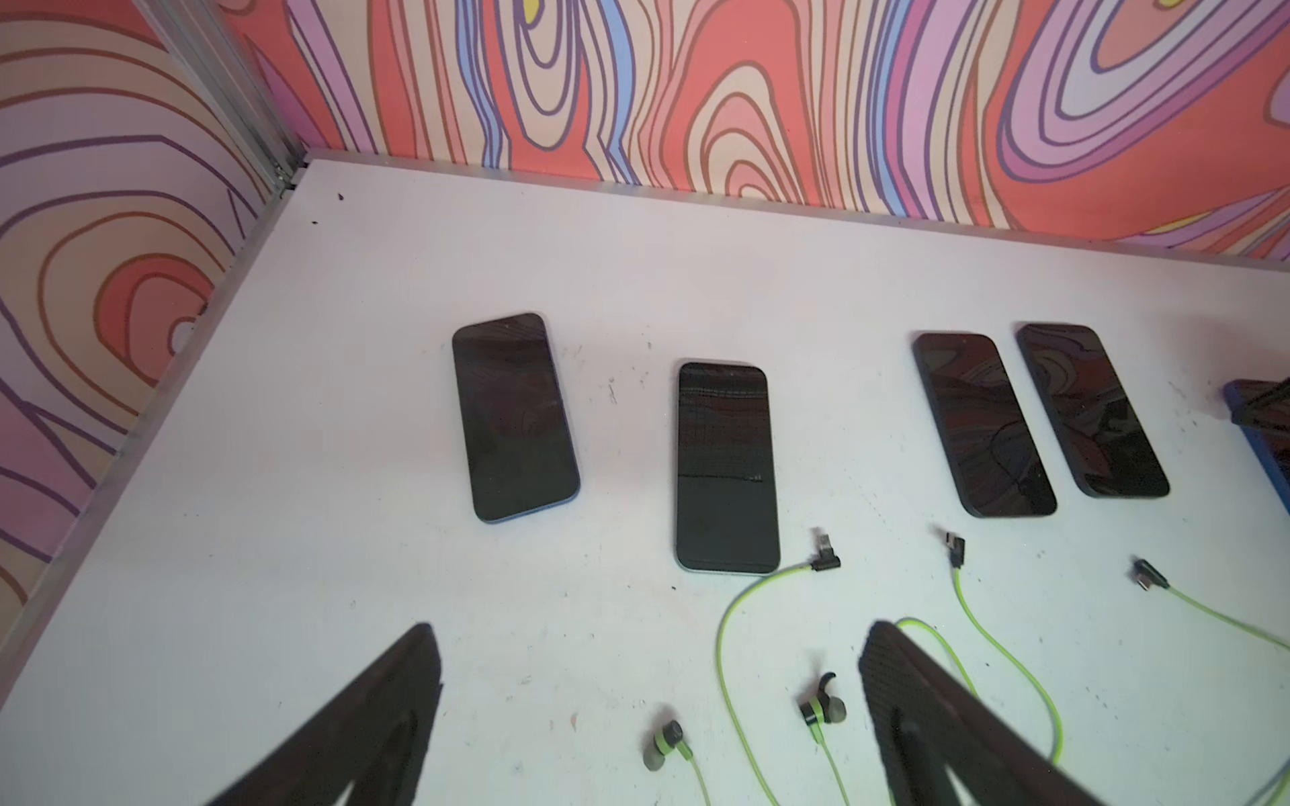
Operator: how long is the phone at pixel <996, 468>
Robot: 6 inches
